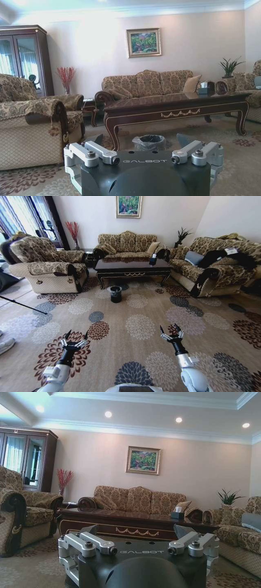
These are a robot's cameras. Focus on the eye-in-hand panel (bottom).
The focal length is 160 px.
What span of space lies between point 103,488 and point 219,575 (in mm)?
2637

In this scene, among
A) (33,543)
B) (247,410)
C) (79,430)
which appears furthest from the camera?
(79,430)

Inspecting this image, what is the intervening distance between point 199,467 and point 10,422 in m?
4.828

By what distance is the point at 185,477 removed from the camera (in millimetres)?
3804

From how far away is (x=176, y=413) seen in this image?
3206 millimetres

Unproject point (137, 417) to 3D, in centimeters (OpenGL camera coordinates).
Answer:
(21.4, 164.3, -355.1)

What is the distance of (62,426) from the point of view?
4.008 meters

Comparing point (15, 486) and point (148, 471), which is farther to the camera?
point (148, 471)

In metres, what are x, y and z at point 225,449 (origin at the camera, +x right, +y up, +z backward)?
(2.364, 1.023, -3.842)

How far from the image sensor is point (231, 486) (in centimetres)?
374.6

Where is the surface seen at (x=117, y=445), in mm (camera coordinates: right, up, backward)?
(-257, 1115, -3928)

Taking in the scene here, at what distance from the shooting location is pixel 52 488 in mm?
3903

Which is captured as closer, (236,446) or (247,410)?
(247,410)

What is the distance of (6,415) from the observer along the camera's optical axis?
3663mm

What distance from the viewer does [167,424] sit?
12.115 ft

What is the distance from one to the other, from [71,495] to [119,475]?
4.139 ft

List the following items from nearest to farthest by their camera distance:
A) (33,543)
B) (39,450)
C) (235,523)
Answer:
1. (33,543)
2. (235,523)
3. (39,450)

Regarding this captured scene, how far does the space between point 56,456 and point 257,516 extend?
4134 millimetres

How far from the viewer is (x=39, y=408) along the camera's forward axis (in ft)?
11.612

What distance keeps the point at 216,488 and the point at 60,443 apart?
3.937 m

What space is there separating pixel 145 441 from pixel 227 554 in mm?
2885

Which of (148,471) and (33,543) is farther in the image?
(148,471)

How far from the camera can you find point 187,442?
3.881m
